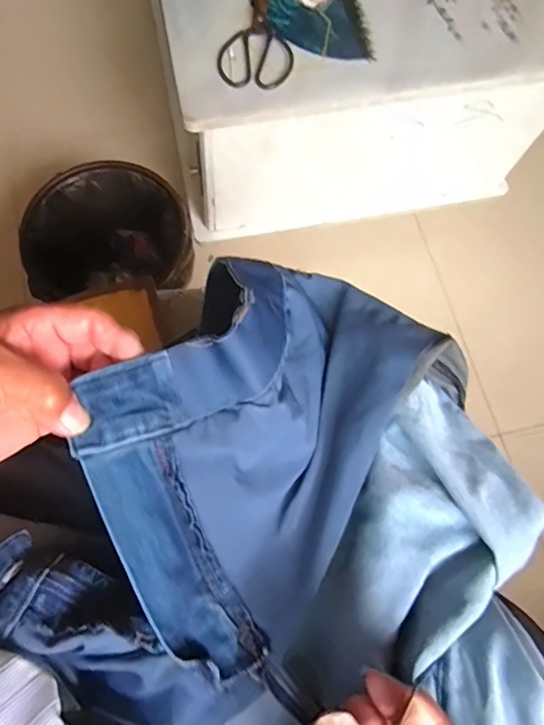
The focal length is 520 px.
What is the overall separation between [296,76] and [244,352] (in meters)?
0.527

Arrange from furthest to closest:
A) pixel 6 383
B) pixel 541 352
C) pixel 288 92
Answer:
pixel 541 352, pixel 288 92, pixel 6 383

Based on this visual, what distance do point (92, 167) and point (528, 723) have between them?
2.607 feet

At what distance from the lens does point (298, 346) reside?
0.362m

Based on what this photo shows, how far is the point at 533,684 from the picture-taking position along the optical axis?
0.324 meters

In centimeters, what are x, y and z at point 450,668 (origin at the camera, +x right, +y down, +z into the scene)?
(10.7, 18.7, 33.4)

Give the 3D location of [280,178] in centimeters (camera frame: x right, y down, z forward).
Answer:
(1.2, -31.2, 86.8)

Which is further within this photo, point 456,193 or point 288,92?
point 456,193

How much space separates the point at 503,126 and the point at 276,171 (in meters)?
0.366

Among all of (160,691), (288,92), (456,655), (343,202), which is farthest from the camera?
(343,202)

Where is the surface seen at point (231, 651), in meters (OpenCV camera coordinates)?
(-0.024, 0.166, 0.301)

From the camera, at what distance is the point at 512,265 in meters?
1.189

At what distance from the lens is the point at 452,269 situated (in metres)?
1.108

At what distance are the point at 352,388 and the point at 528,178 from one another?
1178 millimetres

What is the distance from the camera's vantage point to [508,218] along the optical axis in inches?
48.45

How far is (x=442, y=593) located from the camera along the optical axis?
1.060 feet

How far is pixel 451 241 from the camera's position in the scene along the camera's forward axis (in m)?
1.110

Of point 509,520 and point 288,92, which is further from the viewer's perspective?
point 288,92

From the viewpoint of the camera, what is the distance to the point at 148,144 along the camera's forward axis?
128.3cm

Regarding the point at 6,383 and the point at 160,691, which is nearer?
the point at 6,383

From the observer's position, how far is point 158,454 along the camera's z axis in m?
0.292

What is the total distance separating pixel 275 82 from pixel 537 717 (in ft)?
2.254

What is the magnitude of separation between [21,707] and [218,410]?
7.30 inches
